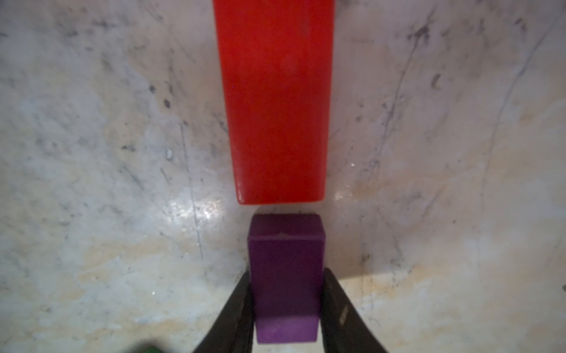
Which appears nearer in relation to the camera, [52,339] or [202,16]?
[202,16]

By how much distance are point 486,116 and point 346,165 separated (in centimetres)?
5.5

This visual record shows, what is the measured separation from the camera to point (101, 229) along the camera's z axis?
85 mm

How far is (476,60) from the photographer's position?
6.8 centimetres

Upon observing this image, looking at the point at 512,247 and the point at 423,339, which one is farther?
the point at 423,339

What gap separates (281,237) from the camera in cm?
7.7

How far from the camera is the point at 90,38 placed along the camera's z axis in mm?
61

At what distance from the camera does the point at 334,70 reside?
0.221 ft

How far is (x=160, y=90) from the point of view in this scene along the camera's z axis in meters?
0.067

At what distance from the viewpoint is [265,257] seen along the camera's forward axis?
3.13 inches

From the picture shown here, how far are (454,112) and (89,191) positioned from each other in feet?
0.474

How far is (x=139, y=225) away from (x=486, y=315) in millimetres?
194

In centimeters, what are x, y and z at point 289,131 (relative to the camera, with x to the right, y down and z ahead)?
(0.2, -1.2, 6.1)

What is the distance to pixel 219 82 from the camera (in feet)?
0.220

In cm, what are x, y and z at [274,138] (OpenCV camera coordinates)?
(-0.3, -1.0, 6.2)

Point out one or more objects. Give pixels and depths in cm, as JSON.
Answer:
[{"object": "red block", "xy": [277, 101], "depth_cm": 5.8}, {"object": "purple block", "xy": [286, 244], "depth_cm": 7.8}]

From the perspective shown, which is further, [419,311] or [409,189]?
[419,311]

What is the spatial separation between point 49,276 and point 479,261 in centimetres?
21.1
